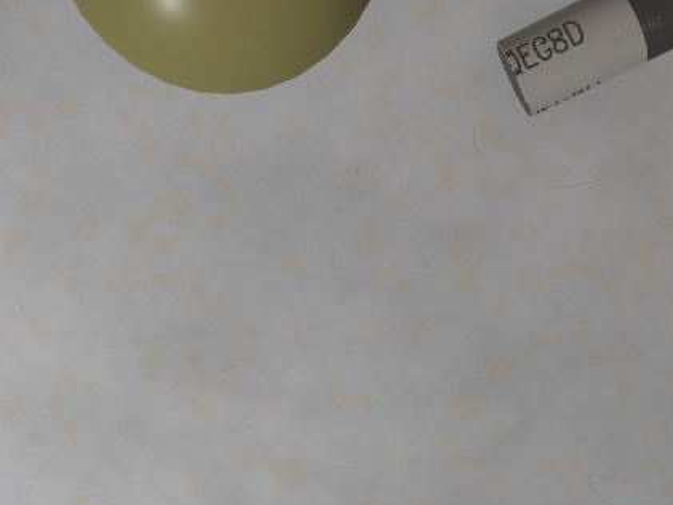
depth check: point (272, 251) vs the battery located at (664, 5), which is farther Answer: point (272, 251)
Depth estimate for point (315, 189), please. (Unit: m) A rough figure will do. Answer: 0.22 m
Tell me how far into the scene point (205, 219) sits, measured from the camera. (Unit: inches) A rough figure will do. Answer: 9 in
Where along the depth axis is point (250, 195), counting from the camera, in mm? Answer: 217 mm
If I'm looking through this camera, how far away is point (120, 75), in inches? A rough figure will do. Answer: 8 in
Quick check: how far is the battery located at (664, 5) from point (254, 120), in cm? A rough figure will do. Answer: 10 cm
